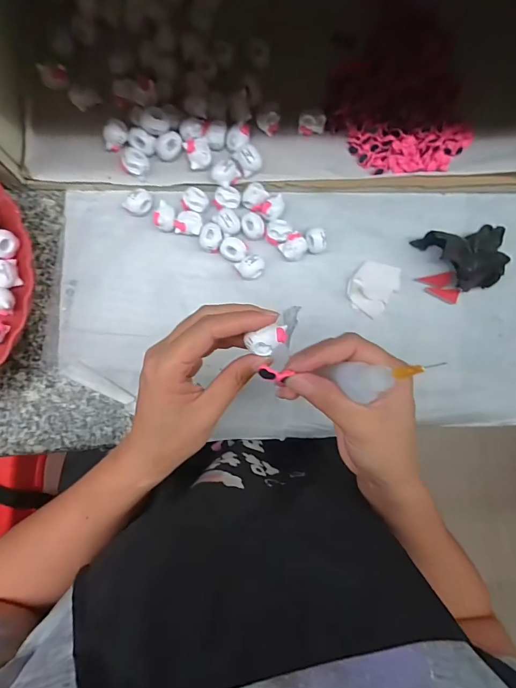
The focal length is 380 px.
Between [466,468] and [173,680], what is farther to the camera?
[466,468]

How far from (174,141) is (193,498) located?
30.5 centimetres

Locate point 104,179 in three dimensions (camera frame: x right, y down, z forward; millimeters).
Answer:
(-144, -154, 354)

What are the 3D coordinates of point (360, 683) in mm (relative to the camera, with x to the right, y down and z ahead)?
(48, 159, 176)

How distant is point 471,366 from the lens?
392 millimetres

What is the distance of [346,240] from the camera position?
0.382m

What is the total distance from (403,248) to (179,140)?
9.49 inches

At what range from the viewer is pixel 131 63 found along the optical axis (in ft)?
1.169

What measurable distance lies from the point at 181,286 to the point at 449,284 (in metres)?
0.272

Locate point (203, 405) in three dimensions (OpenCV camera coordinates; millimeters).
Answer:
(-33, 37, 225)

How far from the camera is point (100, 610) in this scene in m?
0.190

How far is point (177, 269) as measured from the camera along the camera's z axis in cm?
36.6

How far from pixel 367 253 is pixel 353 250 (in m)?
0.015

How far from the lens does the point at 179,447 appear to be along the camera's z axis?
0.230 meters

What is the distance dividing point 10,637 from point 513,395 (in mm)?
461

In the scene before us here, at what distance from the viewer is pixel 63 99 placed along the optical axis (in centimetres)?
34.2

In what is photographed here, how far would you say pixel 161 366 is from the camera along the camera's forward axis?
0.208 metres

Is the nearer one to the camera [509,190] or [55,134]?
[55,134]

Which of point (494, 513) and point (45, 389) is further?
point (494, 513)

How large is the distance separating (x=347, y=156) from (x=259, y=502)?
1.094ft

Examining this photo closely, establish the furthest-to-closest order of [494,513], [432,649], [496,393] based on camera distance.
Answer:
[494,513]
[496,393]
[432,649]

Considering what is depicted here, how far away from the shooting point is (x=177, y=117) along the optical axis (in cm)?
34.5

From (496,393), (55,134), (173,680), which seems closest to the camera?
(173,680)
